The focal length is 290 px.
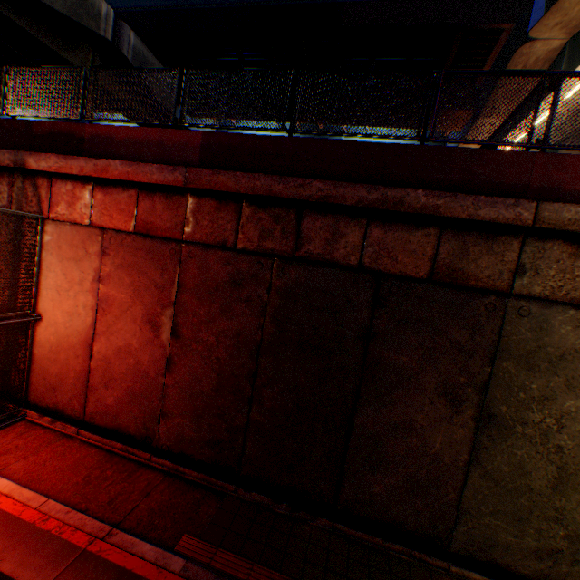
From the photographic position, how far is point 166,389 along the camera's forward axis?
250 inches

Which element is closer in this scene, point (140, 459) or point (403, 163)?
point (403, 163)

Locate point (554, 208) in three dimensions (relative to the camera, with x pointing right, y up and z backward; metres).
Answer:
(3.94, 1.21, -4.33)

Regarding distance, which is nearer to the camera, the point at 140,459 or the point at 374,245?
the point at 374,245

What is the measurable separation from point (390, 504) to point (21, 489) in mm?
6641

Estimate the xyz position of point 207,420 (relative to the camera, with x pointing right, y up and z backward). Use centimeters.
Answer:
(-176, -275, -614)

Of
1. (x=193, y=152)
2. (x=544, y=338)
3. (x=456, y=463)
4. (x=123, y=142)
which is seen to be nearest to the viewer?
(x=544, y=338)

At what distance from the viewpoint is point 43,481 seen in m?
5.45

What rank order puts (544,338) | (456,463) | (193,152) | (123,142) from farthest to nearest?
(123,142), (193,152), (456,463), (544,338)

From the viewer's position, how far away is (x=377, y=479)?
210 inches

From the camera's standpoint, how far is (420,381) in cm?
509

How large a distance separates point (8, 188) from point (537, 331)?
11561 millimetres

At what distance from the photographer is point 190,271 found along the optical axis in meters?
6.05

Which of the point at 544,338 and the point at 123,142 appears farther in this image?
the point at 123,142

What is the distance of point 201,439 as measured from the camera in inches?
244

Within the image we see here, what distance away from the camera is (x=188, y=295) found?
240 inches

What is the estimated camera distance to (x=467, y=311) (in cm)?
486

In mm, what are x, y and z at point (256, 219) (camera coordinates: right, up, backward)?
(-658, 1360, -5617)

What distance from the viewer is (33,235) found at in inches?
278

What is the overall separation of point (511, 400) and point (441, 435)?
1.27 metres

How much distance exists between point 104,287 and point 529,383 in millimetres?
8477

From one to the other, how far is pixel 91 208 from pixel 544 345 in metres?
9.15

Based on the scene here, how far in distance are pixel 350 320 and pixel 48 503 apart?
6145 mm
